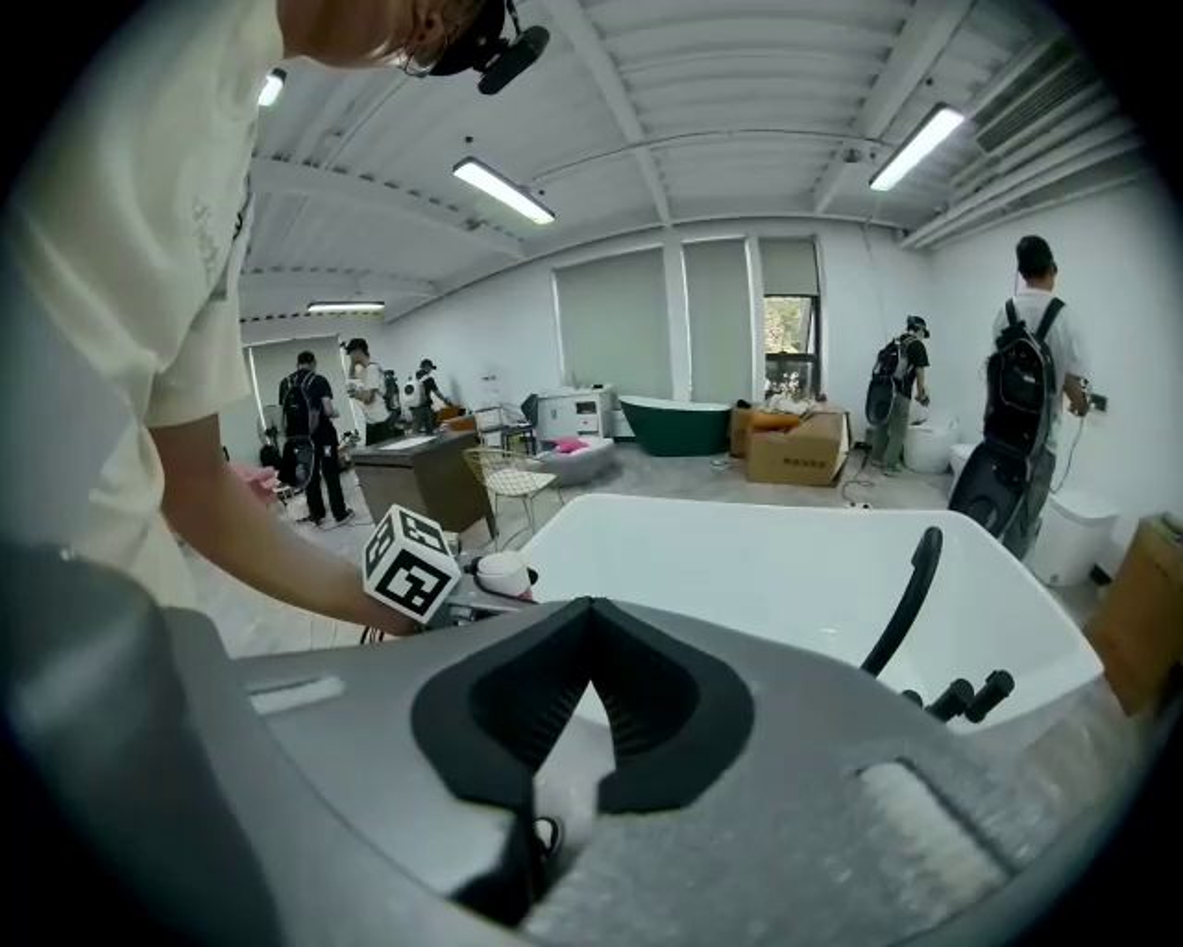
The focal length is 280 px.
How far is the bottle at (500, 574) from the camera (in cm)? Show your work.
Physical size ≈ 5.8 cm
Edges: (475, 574), (529, 574)
Size in the image = 529 - 475 = 54 px
Depth = focal length * physical size / size in the image = 280 * 5.8 / 54 = 30.1 cm
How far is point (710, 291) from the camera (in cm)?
280.9
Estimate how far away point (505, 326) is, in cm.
372.7
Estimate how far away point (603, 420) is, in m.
3.35
